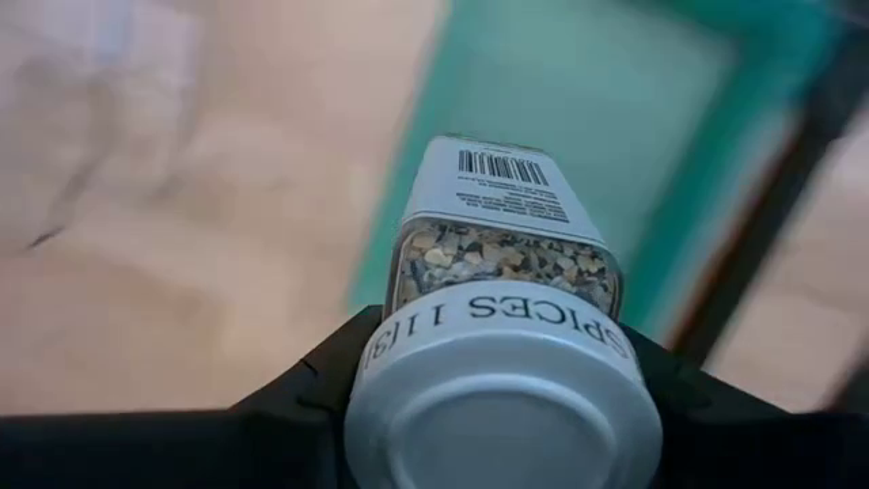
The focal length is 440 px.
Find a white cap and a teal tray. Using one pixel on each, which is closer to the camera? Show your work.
White cap: at (503, 402), depth ≈ 6.0 cm
Teal tray: at (644, 87), depth ≈ 29.0 cm
Depths: 6.0 < 29.0
Closer to the camera: white cap
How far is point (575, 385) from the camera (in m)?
0.06
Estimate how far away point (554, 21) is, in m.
0.28
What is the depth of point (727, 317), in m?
0.32
